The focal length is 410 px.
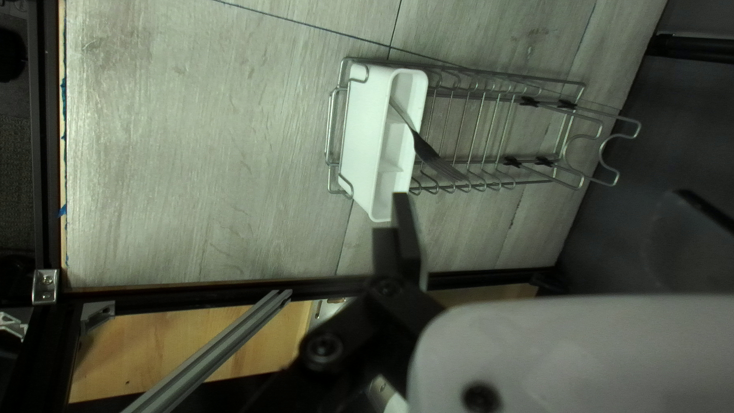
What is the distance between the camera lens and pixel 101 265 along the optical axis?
0.43 metres

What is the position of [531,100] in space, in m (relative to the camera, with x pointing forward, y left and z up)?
(0.592, -0.243, 0.148)

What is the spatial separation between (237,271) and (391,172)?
227 millimetres

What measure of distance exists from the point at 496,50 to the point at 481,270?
0.36 meters

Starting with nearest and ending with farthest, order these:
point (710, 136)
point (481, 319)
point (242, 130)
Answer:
point (481, 319) → point (242, 130) → point (710, 136)

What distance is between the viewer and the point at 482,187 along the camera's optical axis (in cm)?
63.1

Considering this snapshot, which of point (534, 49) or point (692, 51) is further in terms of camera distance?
point (692, 51)

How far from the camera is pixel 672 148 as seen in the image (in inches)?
26.73

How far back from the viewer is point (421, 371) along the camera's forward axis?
0.246ft

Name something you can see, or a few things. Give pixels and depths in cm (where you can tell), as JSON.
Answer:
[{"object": "grey fork", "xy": [436, 157], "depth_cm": 40.5}, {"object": "white plastic holder", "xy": [367, 145], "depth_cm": 42.3}, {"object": "wire dish rack", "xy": [478, 126]}]

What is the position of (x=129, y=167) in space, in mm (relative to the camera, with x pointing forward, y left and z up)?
(407, 230, 36)

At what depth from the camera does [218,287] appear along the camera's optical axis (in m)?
0.50

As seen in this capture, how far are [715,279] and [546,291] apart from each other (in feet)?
2.35

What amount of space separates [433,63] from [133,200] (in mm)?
374

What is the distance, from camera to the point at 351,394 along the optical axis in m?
0.10

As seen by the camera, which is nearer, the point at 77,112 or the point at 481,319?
the point at 481,319

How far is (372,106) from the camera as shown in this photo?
1.331ft

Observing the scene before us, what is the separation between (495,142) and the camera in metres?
0.60
